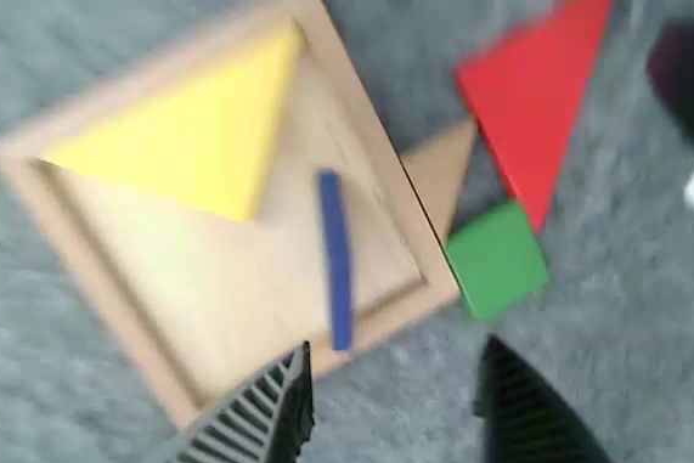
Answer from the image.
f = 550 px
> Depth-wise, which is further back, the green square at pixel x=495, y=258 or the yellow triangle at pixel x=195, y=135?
green square
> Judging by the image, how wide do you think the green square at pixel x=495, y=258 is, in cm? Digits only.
3.5
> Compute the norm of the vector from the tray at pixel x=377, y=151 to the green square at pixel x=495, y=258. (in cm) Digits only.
6.3
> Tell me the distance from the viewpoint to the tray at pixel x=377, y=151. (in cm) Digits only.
20.8
